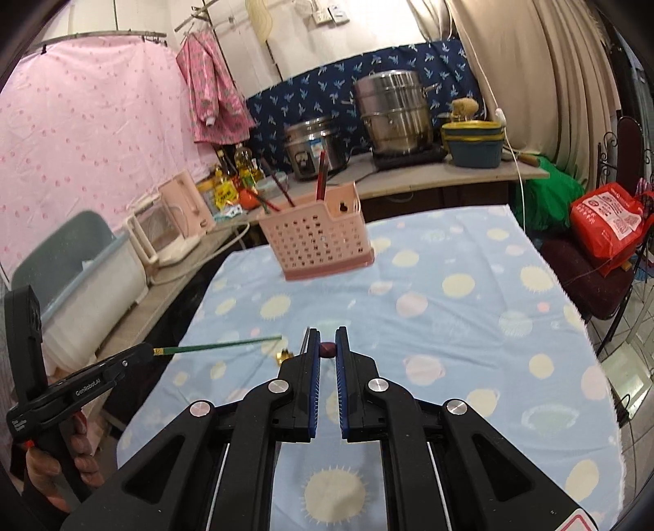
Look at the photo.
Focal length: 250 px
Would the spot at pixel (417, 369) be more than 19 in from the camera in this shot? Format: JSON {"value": false}
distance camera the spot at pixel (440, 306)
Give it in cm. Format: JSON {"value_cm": 32.8}
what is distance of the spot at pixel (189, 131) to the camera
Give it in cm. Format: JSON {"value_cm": 100.1}
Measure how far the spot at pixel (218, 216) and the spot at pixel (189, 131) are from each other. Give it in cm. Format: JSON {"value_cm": 58.5}
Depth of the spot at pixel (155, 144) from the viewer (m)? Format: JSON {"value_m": 0.825}
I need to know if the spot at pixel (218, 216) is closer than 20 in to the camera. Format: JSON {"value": false}
